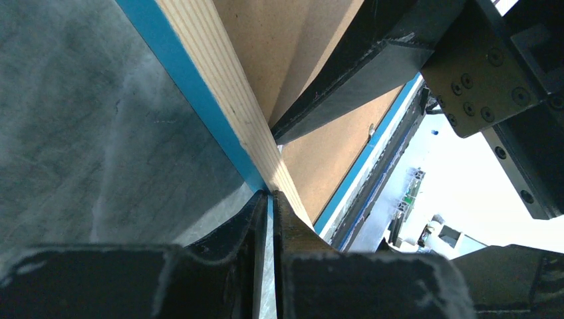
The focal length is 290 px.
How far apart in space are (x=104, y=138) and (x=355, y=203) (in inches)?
13.28

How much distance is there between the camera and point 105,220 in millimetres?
98

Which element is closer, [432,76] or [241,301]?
[241,301]

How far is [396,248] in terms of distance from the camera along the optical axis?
3.626ft

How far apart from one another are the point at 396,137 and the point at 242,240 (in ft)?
1.302

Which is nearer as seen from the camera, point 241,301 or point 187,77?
point 241,301

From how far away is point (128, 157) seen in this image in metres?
0.096

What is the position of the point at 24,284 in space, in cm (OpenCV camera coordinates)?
(-2.8, 1.3, 3.1)

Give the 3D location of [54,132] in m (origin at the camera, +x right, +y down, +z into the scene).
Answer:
(-0.061, -0.008, 0.076)

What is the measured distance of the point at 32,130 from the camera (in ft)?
0.235

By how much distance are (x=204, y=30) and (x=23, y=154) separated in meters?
0.057

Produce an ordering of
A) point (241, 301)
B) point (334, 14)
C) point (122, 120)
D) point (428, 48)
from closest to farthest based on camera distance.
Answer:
1. point (241, 301)
2. point (122, 120)
3. point (428, 48)
4. point (334, 14)

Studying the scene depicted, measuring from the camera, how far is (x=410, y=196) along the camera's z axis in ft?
3.040

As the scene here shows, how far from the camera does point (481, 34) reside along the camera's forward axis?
94mm

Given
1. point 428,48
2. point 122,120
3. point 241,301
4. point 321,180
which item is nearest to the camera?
point 241,301

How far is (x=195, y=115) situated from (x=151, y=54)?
0.029 metres

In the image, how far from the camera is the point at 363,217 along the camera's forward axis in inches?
17.09

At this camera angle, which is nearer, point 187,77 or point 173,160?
point 187,77

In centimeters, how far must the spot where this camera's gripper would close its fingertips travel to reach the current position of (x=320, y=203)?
10.0

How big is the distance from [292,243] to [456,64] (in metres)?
0.096

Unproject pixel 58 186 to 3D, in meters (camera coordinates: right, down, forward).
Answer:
(-0.064, 0.007, 0.082)

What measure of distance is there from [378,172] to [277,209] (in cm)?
33.6

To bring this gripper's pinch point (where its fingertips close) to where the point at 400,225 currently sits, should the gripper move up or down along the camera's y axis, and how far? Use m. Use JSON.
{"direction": "down", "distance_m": 0.194}

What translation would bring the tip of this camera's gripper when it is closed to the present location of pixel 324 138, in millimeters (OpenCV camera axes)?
(36, -33, 46)

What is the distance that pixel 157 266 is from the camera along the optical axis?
0.032m

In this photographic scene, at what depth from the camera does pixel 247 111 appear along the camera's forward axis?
0.349 feet

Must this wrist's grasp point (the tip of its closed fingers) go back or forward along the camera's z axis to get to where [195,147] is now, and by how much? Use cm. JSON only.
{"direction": "back", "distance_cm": 3.1}
